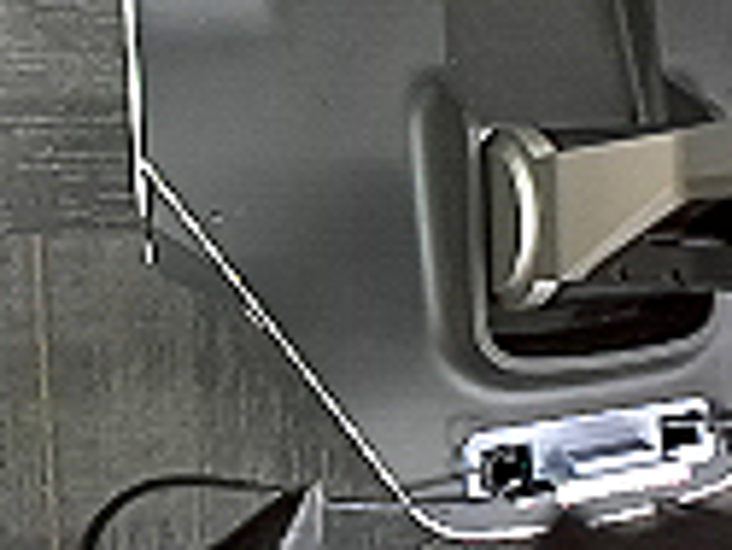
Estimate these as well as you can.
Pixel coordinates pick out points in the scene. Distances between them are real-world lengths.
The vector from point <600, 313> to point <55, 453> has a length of 64.7cm.
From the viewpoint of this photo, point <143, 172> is 35.9cm away.
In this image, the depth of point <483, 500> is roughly 39.0cm.
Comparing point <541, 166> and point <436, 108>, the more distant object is point <436, 108>.
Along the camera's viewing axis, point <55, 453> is 65.1cm out.
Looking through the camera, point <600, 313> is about 44.7cm away.
